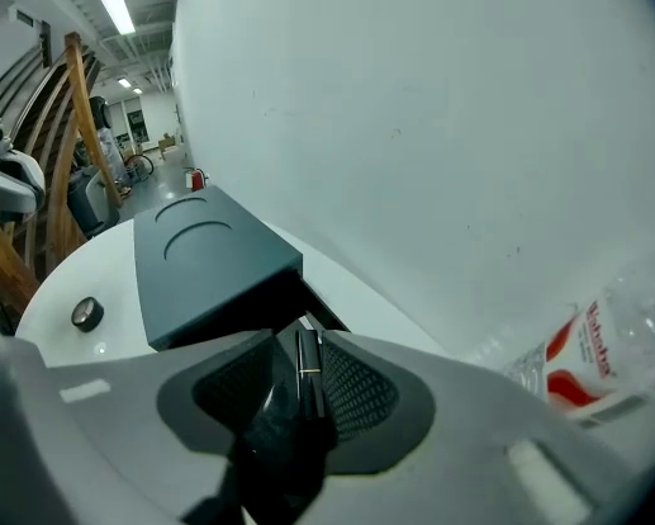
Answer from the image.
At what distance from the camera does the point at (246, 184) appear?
About 48.4 centimeters
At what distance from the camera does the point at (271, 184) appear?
About 35.5 centimeters
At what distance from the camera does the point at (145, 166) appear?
About 226.7 centimeters
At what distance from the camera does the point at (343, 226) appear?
About 23.9 centimeters
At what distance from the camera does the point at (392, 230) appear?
About 18.5 centimeters
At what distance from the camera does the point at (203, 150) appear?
About 94.0 centimeters
